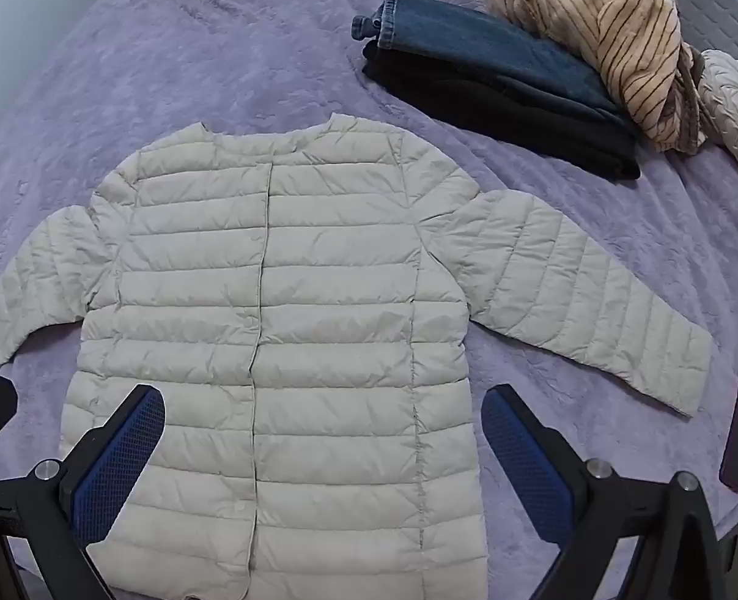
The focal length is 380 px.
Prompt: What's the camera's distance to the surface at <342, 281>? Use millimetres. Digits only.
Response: 347

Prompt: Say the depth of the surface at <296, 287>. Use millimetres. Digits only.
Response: 343

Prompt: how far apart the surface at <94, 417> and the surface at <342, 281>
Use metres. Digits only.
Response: 0.279

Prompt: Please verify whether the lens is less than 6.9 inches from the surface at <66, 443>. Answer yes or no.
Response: No

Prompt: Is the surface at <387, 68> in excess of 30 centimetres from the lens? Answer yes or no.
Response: Yes

